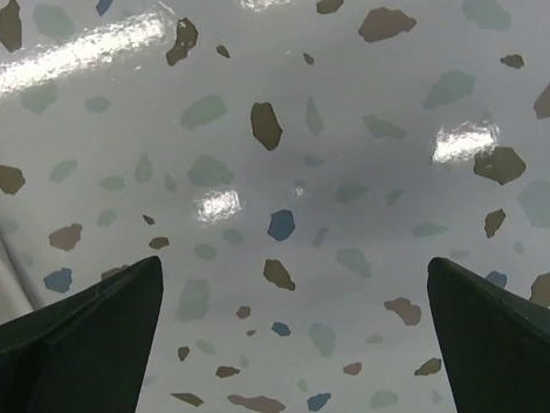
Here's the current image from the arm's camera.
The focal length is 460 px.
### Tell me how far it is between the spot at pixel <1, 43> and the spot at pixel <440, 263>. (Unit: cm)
roughly 19.7 cm

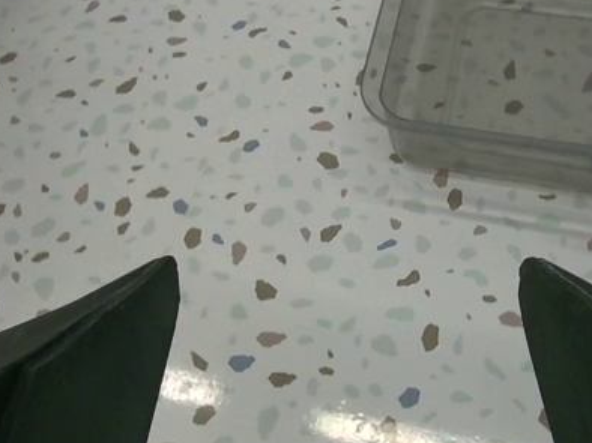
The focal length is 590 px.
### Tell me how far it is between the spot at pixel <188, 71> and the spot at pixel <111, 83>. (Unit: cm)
roughly 7.5 cm

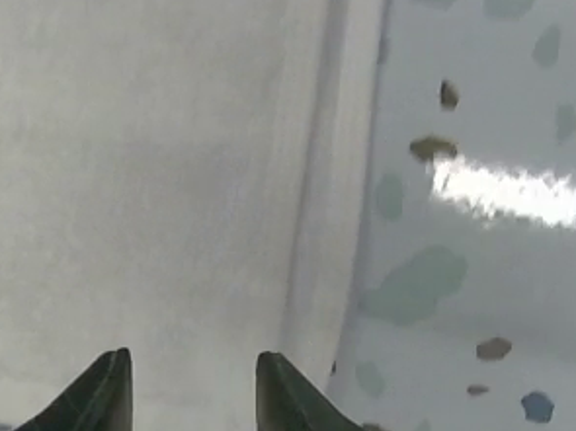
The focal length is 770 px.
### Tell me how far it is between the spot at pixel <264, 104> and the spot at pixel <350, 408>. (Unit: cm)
roughly 8.4 cm

